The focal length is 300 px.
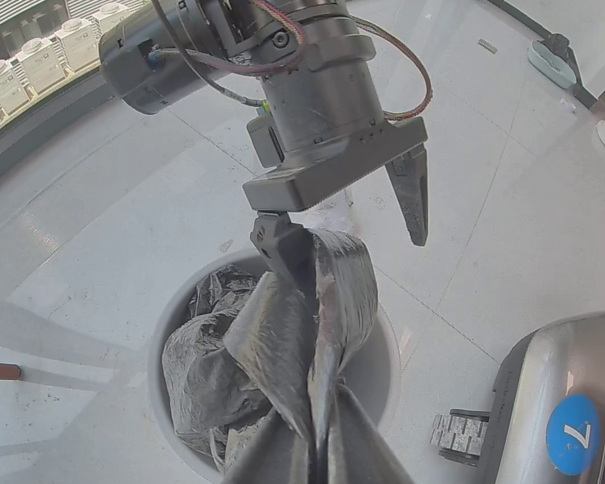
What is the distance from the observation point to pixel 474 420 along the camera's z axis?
356 millimetres

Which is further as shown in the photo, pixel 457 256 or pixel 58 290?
pixel 457 256

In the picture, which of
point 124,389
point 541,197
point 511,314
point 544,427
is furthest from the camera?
point 541,197

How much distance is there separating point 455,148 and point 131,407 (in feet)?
3.28

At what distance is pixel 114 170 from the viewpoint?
584 millimetres

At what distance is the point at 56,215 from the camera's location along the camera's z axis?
0.52 m

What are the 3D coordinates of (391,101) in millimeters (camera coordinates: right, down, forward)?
(273, -432, 835)

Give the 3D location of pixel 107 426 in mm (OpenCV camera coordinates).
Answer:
(-310, 294, 373)

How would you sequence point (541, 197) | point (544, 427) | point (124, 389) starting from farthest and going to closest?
point (541, 197)
point (124, 389)
point (544, 427)

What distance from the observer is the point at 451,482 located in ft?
1.32

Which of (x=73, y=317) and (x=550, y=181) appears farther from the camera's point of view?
(x=550, y=181)

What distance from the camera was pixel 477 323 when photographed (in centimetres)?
55.5

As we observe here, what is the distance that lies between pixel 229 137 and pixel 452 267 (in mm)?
595

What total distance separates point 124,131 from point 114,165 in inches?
4.32

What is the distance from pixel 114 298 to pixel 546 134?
5.240ft

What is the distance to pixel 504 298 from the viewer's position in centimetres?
59.5

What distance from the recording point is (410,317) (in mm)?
542

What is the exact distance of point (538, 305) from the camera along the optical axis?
0.60m

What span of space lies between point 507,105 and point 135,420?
1.56 meters

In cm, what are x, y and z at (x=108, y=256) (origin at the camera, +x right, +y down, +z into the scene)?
(-36.7, 2.8, 50.2)

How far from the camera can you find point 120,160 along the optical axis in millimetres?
599

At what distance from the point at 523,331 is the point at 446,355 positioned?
0.23 metres
